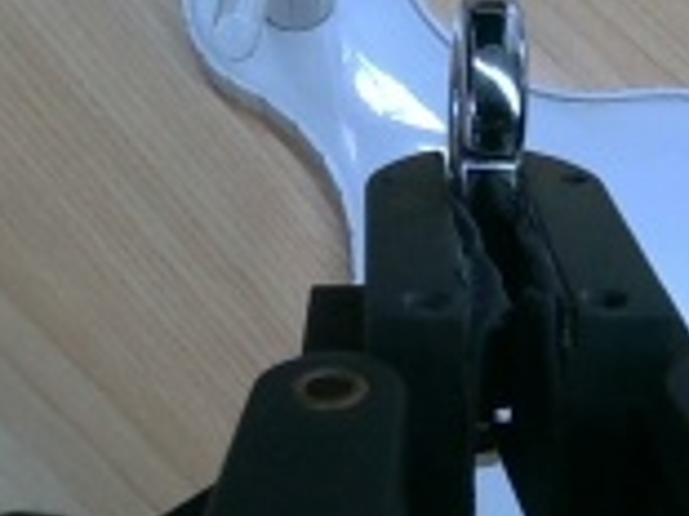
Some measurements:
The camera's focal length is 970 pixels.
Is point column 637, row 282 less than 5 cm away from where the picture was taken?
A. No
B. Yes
A
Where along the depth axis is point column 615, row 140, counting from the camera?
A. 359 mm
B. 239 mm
B
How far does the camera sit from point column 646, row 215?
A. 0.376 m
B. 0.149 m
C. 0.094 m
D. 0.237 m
D
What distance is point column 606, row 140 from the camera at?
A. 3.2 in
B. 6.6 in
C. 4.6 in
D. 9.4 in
D
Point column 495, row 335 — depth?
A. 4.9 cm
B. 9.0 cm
B
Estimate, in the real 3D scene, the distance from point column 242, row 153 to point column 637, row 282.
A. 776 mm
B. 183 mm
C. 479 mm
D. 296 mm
B
